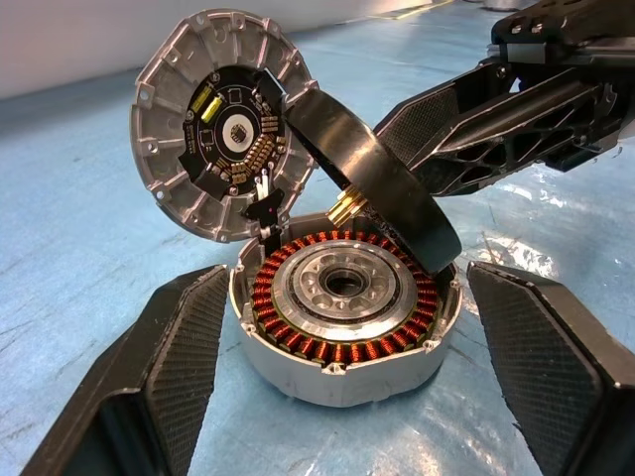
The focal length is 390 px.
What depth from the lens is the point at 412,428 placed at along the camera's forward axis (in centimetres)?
12.8

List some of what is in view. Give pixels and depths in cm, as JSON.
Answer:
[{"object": "copper windings", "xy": [299, 338], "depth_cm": 12.5}, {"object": "motor housing", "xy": [342, 327], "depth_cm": 12.8}]

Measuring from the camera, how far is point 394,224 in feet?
0.338

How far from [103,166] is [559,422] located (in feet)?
0.993

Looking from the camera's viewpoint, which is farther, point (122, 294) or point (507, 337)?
point (122, 294)

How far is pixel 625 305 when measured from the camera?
16.9 cm

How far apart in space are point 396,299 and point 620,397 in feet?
0.276

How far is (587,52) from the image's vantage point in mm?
116

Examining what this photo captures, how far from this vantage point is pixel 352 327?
0.420ft

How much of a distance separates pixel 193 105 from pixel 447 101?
0.095m

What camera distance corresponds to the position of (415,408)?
134 millimetres

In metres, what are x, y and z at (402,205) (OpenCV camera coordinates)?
(0.022, -0.009, 0.101)

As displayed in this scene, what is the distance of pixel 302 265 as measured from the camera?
0.492 feet

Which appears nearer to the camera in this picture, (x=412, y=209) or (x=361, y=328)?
(x=412, y=209)

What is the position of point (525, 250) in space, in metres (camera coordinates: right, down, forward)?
(0.107, 0.005, 0.199)

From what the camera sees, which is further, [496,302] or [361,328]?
[361,328]

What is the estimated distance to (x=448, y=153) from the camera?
0.365ft

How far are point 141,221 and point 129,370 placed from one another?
179 mm
